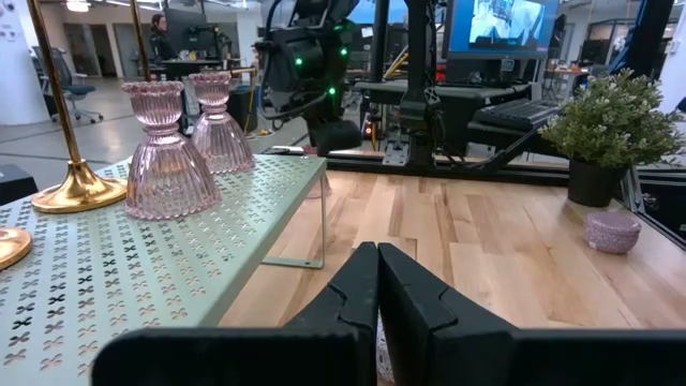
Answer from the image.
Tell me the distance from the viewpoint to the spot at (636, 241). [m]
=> about 0.476 m
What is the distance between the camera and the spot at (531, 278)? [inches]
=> about 17.4 in
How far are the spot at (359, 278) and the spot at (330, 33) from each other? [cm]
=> about 47.2 cm
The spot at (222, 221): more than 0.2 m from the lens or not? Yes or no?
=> yes
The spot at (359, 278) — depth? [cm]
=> about 7.9 cm
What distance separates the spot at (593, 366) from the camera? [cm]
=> about 3.6 cm
